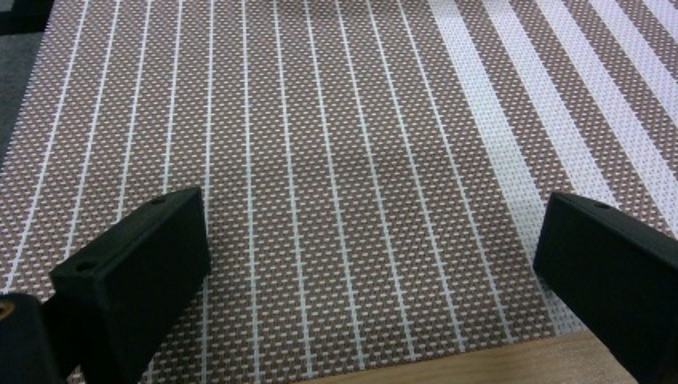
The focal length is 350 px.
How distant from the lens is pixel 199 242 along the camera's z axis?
0.268 feet

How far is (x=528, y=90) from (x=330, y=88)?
0.232 ft

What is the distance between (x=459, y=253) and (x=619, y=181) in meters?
0.06

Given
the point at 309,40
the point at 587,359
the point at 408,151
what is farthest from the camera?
the point at 309,40

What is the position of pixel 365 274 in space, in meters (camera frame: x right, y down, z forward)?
(0.007, 0.022, 0.094)

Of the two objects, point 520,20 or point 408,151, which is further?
point 520,20

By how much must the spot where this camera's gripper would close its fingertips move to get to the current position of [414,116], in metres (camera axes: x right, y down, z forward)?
(0.016, -0.033, 0.004)

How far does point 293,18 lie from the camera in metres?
0.14

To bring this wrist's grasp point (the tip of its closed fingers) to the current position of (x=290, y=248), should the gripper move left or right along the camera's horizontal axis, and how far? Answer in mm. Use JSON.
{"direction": "left", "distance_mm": 23}

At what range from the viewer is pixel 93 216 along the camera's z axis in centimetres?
10.1

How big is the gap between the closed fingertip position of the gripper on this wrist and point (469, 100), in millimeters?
54

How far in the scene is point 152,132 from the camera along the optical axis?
11.4 cm

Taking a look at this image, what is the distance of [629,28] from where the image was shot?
13.8cm

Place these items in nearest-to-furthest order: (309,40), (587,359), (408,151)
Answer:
(587,359), (408,151), (309,40)

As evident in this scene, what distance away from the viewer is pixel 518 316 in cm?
9.0

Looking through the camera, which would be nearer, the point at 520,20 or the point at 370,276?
the point at 370,276

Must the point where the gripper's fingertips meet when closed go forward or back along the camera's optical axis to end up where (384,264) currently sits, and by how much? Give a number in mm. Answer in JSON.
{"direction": "back", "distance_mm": 18}

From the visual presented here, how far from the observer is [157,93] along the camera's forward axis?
121 millimetres

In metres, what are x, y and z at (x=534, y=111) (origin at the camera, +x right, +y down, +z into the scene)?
(0.068, -0.028, 0.119)

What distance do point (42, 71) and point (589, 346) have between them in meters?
0.20

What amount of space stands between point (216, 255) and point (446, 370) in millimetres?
67

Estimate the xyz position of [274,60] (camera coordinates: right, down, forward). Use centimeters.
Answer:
(-2.4, -4.9, 12.8)

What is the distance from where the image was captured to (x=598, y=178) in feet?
0.35

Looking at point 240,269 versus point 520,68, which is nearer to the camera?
point 240,269

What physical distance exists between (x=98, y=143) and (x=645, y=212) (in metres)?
0.17

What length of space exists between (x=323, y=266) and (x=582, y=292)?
60mm

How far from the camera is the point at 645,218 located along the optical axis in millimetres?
102
